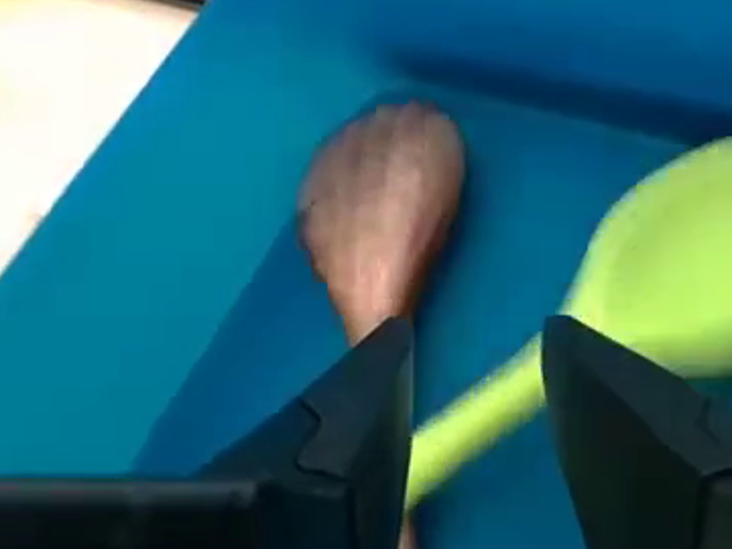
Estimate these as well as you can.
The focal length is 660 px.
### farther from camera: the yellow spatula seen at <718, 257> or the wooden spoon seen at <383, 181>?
wooden spoon

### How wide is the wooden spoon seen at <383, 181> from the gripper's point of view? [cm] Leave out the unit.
4.8

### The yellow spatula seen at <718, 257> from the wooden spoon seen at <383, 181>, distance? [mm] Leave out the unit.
97

